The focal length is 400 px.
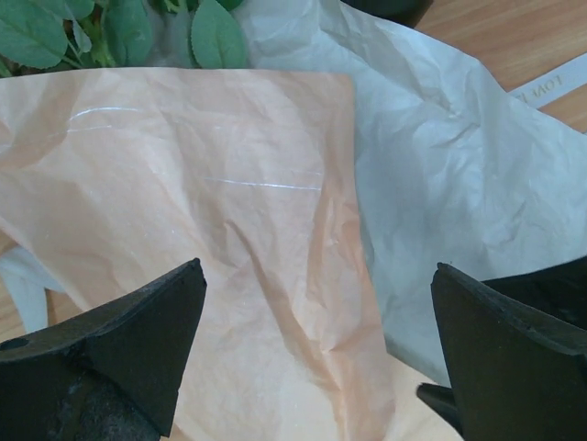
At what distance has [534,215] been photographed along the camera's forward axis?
34.1cm

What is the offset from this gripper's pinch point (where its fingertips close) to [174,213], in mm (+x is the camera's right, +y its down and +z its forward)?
(-87, -23, 118)

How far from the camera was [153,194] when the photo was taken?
10.30 inches

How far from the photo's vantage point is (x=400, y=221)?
1.077 ft

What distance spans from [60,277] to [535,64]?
0.412 metres

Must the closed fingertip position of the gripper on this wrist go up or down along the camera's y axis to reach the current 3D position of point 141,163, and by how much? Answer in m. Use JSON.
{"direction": "up", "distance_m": 0.055}

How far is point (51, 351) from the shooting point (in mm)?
71

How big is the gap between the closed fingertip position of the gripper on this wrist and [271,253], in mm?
140

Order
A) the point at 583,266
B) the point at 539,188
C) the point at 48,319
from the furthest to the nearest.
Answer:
the point at 539,188 → the point at 48,319 → the point at 583,266

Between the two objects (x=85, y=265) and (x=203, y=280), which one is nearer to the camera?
(x=203, y=280)

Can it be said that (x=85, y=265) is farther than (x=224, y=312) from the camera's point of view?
No

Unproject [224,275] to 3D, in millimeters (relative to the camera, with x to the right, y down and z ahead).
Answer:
(-47, 37, 275)

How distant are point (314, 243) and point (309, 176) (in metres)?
0.050

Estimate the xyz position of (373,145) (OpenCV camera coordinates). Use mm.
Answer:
(67, -62, 327)

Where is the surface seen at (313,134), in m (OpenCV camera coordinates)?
(0.015, -0.063, 0.292)

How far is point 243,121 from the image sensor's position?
0.275 metres

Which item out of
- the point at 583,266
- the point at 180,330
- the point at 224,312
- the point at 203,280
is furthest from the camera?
the point at 224,312

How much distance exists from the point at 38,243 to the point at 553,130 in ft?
1.344

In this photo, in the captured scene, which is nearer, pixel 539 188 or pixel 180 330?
pixel 180 330

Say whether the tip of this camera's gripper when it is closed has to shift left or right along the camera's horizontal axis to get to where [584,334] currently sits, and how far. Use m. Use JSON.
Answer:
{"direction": "right", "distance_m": 0.054}

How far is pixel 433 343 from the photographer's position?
0.332m

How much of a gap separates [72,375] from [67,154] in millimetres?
215

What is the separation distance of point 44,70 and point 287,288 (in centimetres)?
20.7

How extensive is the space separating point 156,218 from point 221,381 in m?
0.123

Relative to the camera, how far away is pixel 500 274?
337 millimetres

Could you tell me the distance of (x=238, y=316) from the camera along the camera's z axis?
0.914ft

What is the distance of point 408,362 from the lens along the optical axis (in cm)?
32.9
